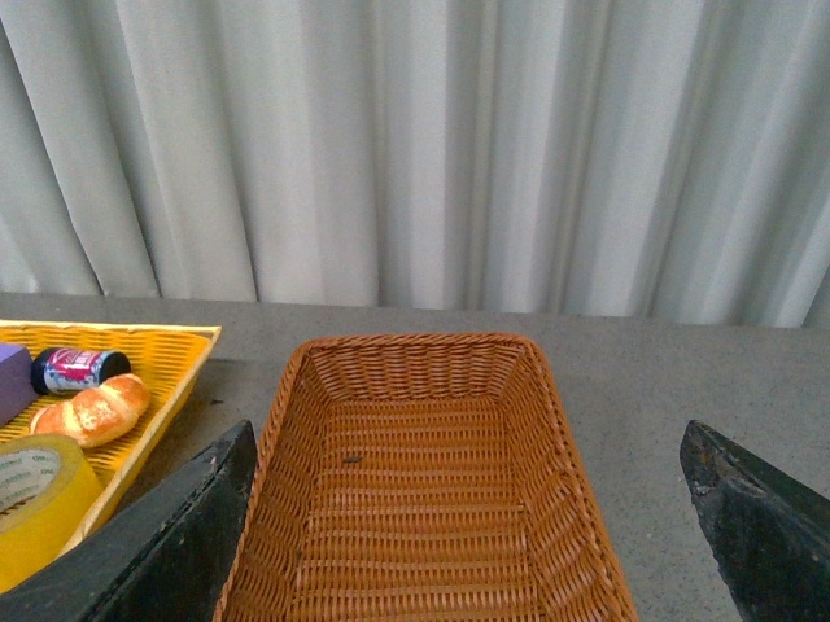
In the wrist camera view, aligning the jaws with the basket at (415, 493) takes a move of 0.3 inches to the left and 10.3 inches down.
The forward distance from the fingertips along the approach axis to the basket is 8.4 inches.
